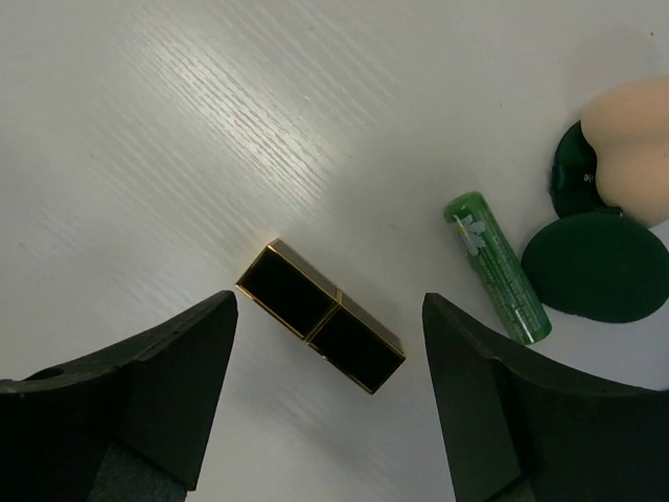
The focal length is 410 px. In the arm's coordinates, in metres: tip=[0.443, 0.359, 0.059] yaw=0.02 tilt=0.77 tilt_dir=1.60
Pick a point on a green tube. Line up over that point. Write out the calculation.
Green tube: at (493, 260)
Going straight down, the gripper lands at: (330, 290)
Gap right in the image ≈ 0.066 m
Gap up in the image ≈ 0.013 m
Image right, in the arm's axes = (cos(yaw), sin(yaw)) = (cos(0.02), sin(0.02)) = (1.000, 0.020)
Image up, in the arm's axes = (-sin(yaw), cos(yaw)) = (-0.020, 1.000)
Move = gap right × image right + gap up × image up = 0.066 × (1.000, 0.020) + 0.013 × (-0.020, 1.000) = (0.066, 0.014) m
Target = tip + move = (0.443, 0.359) + (0.066, 0.014) = (0.509, 0.373) m
Length of the move = √(0.066² + 0.014²) = 0.067 m
Already lined up (within 0.02 m)? 0.067 ≥ 0.02, so no
